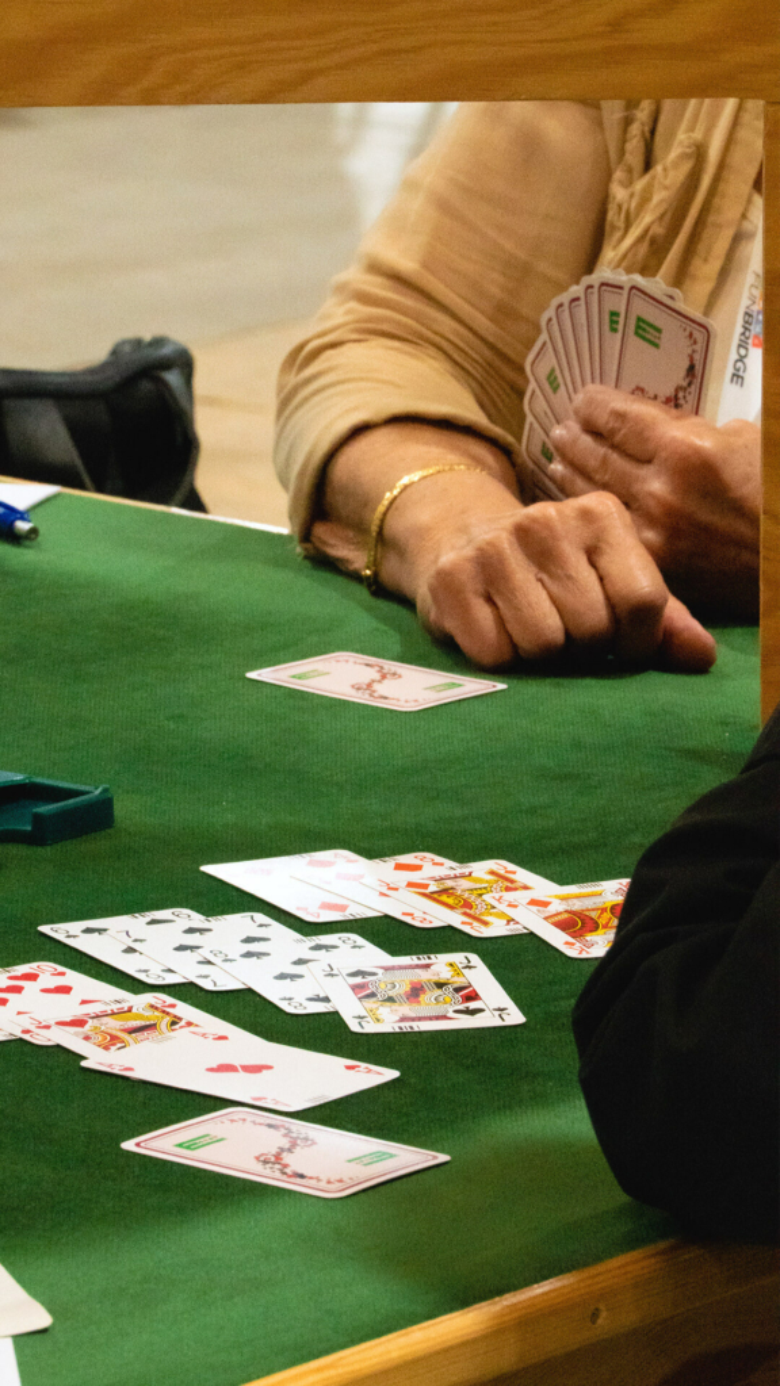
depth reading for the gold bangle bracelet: 1086 millimetres
